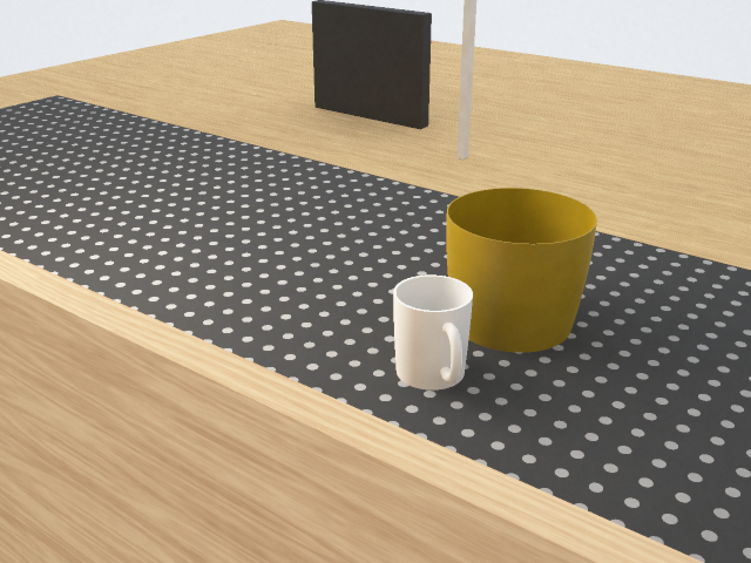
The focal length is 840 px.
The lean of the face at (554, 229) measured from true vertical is 4 deg.
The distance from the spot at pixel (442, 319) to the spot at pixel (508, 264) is 3.7 in.
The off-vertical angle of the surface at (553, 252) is 1 deg.
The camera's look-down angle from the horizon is 27 deg.
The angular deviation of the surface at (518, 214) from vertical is 3 deg.
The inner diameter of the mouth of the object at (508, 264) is 5.9 in.
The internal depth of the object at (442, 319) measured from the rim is 3.2 in.
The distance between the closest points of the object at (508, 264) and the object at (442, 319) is 0.9 in.
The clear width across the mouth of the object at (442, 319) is 2.8 in.
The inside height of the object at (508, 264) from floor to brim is 4.9 in.
